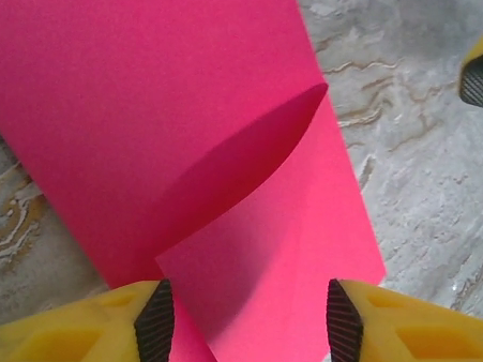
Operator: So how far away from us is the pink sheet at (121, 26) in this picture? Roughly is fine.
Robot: 10 centimeters
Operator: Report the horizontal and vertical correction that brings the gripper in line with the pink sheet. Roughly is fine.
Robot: 3 centimeters to the left, 5 centimeters up
